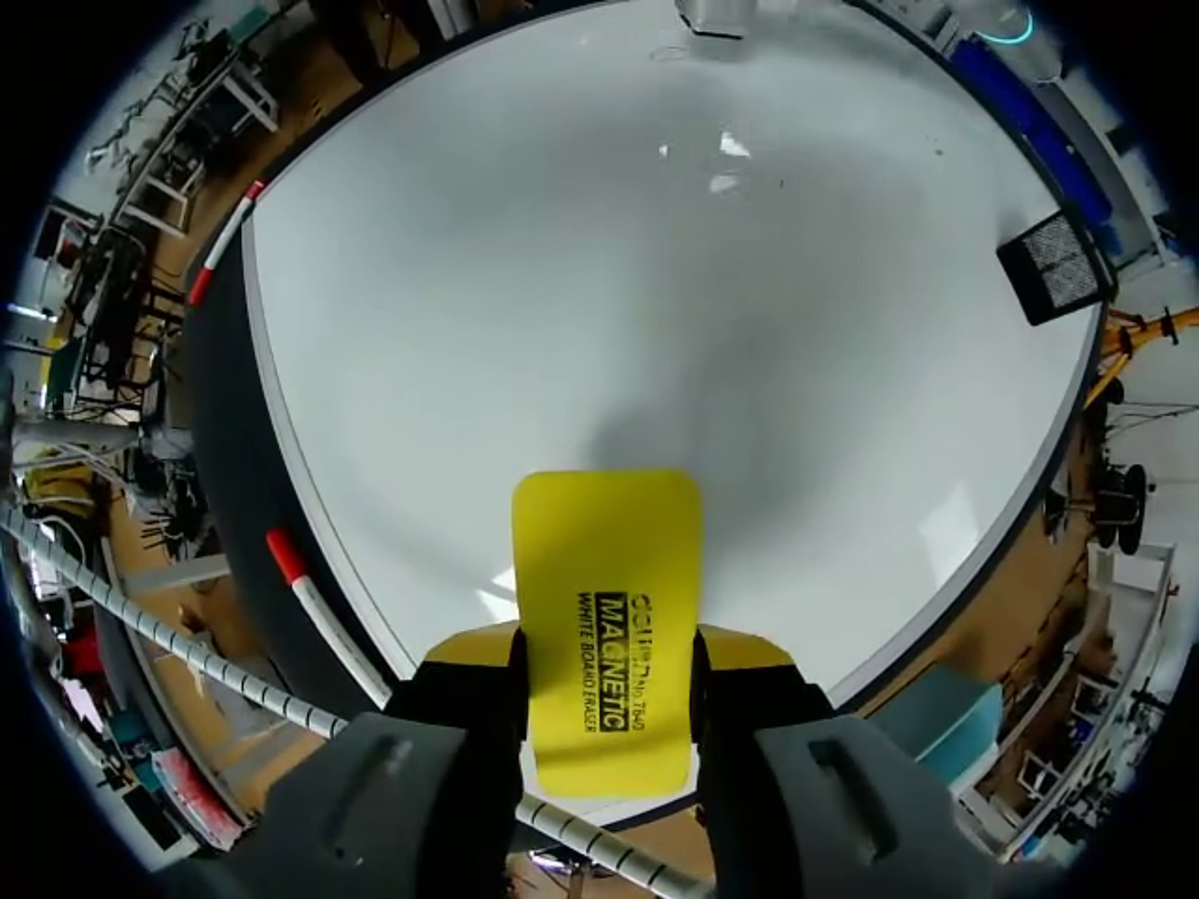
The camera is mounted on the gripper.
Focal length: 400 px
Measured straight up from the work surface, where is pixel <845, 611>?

Approximately 0.0 cm

